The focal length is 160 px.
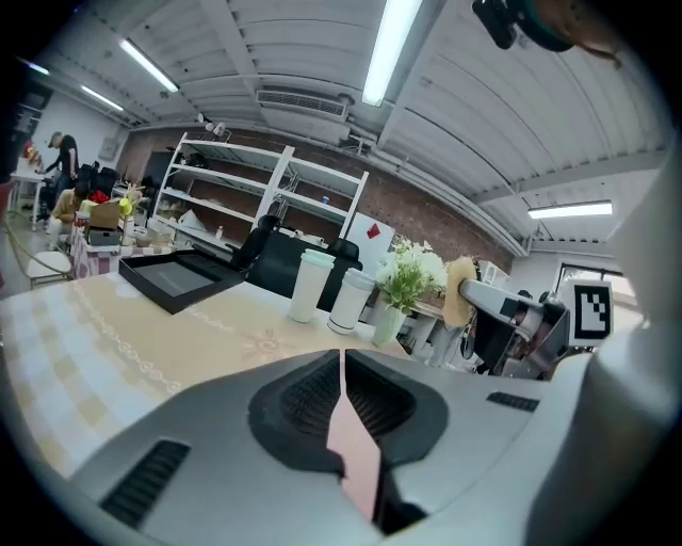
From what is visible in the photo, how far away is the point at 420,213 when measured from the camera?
2.429m

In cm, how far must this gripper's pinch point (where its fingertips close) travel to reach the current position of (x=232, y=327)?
28.2

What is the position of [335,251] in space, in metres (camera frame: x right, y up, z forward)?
(-0.065, 0.217, 1.664)

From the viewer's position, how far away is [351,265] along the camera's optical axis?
162.8 cm

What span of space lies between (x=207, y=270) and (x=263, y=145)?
289.3 cm

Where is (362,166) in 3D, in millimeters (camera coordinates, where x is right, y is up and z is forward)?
(342, 1678, 2291)

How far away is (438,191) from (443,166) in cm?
41.8

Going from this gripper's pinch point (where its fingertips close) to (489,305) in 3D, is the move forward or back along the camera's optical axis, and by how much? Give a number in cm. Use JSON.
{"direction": "forward", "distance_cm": 3.3}

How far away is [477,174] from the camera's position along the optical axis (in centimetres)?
177.6

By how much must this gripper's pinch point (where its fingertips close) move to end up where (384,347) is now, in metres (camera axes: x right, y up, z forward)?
(0.119, -0.171, 0.336)

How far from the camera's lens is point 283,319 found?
395 mm

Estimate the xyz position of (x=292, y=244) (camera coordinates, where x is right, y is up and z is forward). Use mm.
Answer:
(-436, 243, 1392)

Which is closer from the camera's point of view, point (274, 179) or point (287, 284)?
point (287, 284)

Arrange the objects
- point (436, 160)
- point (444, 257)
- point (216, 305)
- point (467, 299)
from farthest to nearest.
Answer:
point (444, 257) → point (436, 160) → point (216, 305) → point (467, 299)

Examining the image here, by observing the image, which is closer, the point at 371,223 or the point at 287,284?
the point at 287,284

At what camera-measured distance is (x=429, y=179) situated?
6.729 feet

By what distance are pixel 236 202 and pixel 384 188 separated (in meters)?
2.365

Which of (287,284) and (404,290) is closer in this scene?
(404,290)

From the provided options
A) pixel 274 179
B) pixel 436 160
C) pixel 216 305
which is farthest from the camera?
pixel 436 160

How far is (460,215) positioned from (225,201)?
4.078 metres

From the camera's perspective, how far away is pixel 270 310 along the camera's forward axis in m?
0.407

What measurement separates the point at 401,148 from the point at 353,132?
78.9 centimetres

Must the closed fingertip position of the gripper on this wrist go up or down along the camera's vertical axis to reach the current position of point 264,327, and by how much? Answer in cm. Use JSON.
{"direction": "down", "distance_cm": 7.0}

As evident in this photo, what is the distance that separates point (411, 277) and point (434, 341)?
103.61 inches

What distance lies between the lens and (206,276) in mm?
389

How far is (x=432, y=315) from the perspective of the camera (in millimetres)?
2142

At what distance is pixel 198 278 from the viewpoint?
36.5 centimetres
